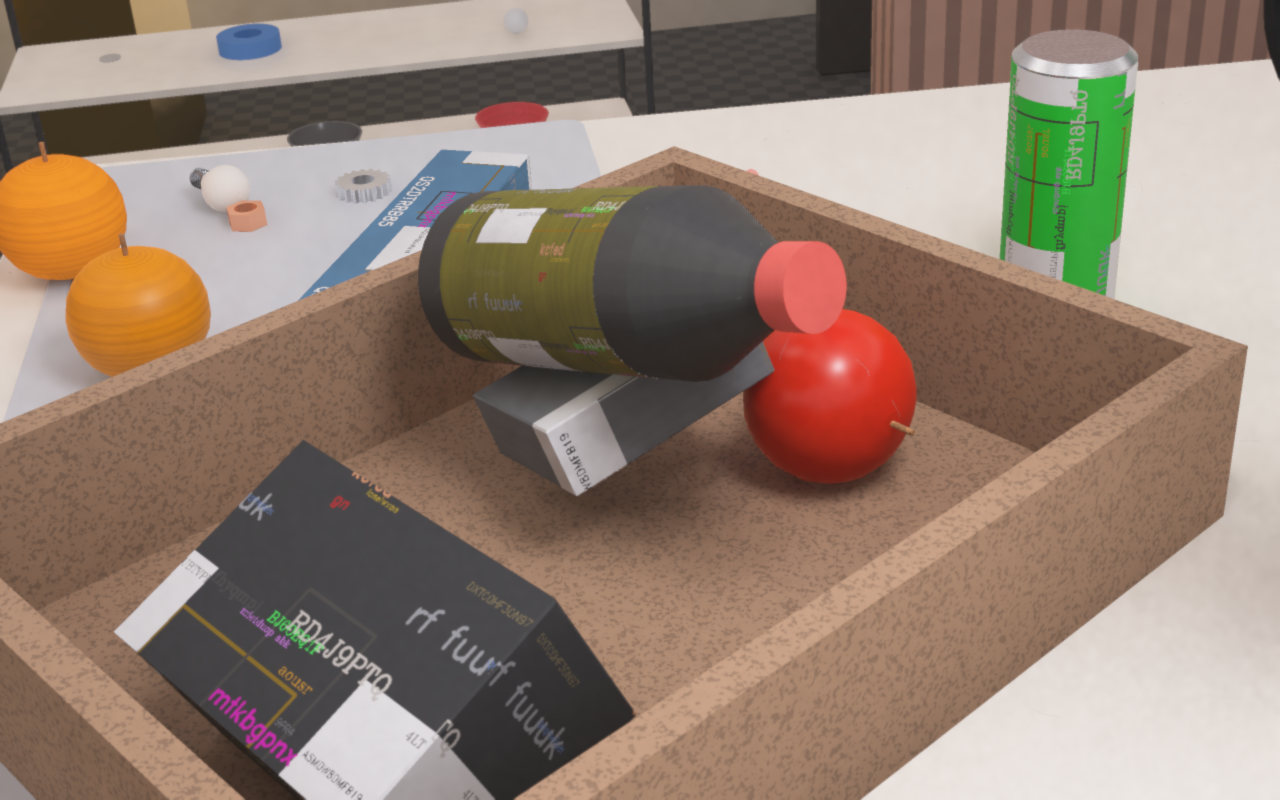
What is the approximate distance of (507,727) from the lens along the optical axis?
486 mm

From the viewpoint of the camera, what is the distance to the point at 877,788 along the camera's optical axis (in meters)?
0.549

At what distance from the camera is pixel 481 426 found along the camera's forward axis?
0.749 metres

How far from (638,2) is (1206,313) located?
8.482ft

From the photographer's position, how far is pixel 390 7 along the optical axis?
3201 mm

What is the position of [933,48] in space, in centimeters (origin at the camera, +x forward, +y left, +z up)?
(223.5, -38.0, 45.5)

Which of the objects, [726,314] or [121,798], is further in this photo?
[726,314]

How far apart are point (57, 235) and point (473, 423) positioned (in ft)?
0.861

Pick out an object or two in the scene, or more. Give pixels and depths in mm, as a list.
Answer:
- box [372, 648]: 495 mm
- nut [246, 216]: 936 mm

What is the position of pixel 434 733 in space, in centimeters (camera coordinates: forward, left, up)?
(46.8, 5.6, -9.0)

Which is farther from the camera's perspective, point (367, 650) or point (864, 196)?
point (864, 196)

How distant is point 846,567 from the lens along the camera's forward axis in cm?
64.7

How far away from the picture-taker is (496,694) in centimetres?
47.8

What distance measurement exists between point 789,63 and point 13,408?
2.473 meters

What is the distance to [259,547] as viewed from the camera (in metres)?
0.539

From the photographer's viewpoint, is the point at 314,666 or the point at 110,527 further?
the point at 110,527

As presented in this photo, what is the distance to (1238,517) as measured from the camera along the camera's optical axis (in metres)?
0.667

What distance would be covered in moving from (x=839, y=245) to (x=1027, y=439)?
11.7cm
